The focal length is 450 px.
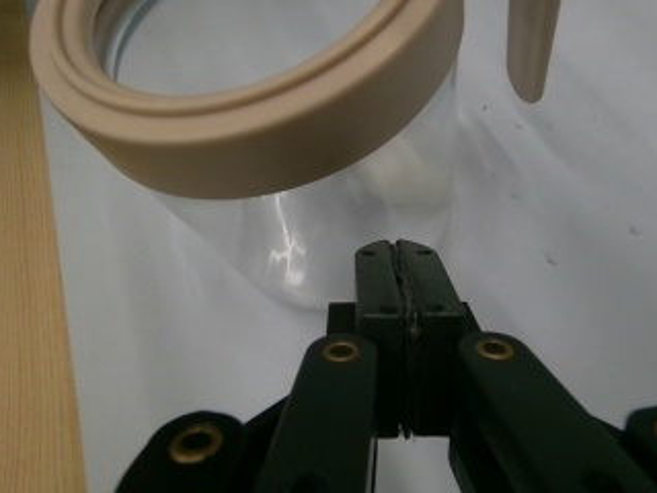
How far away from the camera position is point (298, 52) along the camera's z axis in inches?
7.96

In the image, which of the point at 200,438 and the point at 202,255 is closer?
the point at 200,438

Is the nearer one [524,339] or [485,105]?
[524,339]

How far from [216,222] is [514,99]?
12.2 centimetres

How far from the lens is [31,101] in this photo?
9.90 inches

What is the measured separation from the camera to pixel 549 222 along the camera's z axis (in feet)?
0.467

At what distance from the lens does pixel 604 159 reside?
147 mm

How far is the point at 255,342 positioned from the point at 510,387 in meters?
0.103

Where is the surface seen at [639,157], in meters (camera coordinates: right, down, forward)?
(0.105, -0.030, 0.144)

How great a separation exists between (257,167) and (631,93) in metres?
0.153

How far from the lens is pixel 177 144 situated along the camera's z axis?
0.223 feet

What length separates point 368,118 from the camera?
0.232 ft

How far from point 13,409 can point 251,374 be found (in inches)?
3.61

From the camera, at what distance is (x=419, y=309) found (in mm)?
77

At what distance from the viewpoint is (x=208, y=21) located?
22.6cm

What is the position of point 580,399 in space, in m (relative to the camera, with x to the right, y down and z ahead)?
(0.070, 0.043, 0.120)

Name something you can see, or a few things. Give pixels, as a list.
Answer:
- glass wall [280,237]

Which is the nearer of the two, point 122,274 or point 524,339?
point 524,339
